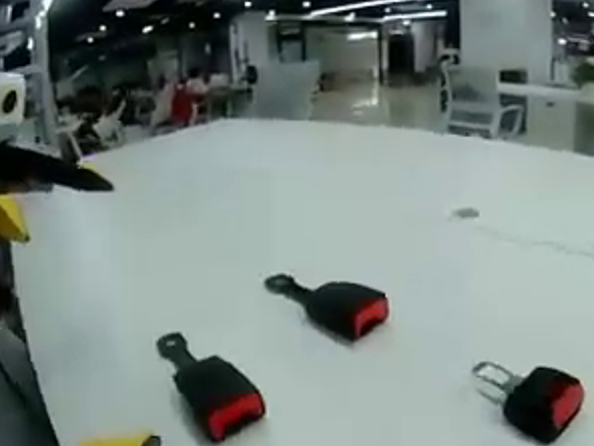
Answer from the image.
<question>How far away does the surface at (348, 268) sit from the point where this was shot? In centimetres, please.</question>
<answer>53.9 cm</answer>
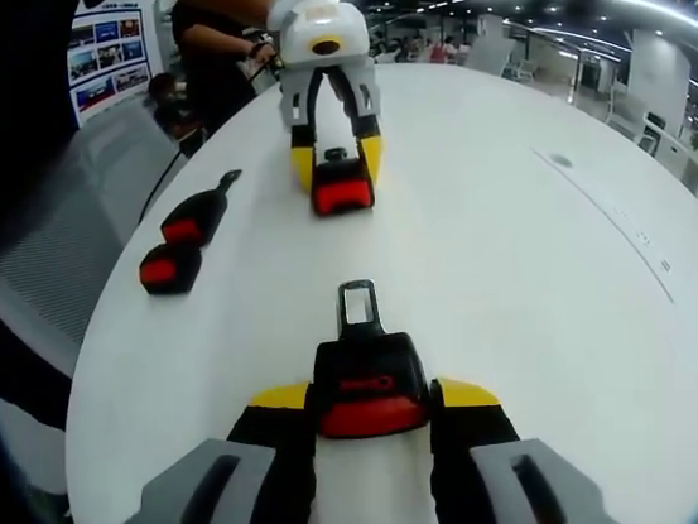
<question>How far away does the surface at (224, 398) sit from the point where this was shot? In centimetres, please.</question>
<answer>12.6 cm</answer>
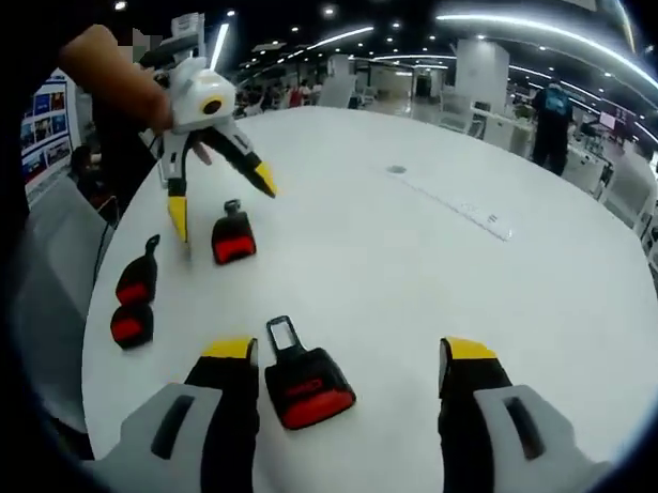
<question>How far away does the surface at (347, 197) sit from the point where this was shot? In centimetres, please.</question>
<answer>34.9 cm</answer>
